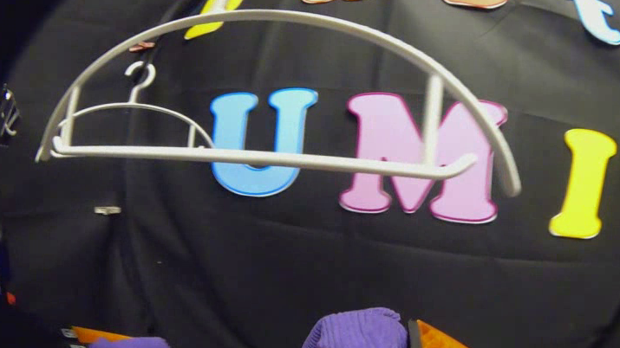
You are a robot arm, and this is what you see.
Question: What's the depth of the spot at <604, 109> in this frame in centimeters? Number only.
Answer: 34.4

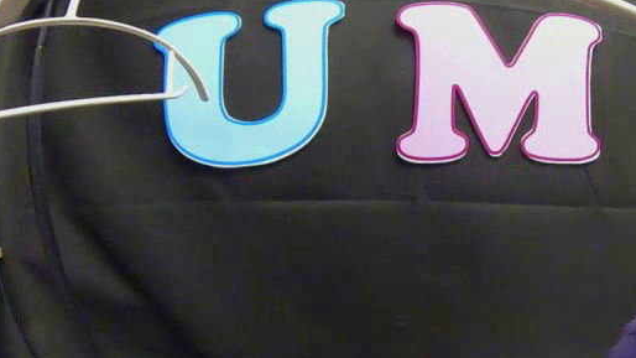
Question: What's the depth of the spot at <209, 14> in this frame in centimeters? Number only.
Answer: 60.6

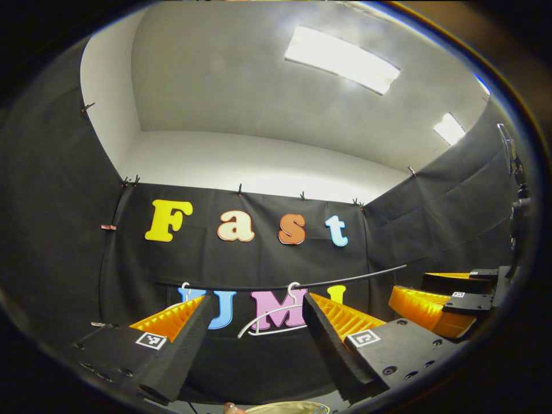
Question: What's the depth of the spot at <367, 211> in this frame in centimeters? Number only.
Answer: 156.6

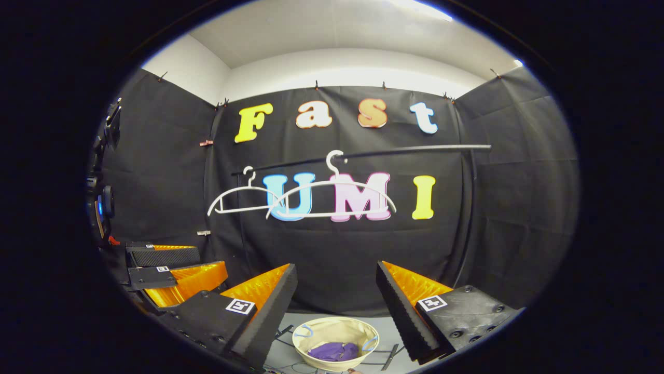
Question: What's the depth of the spot at <229, 249> in this frame in centimeters? Number only.
Answer: 90.9

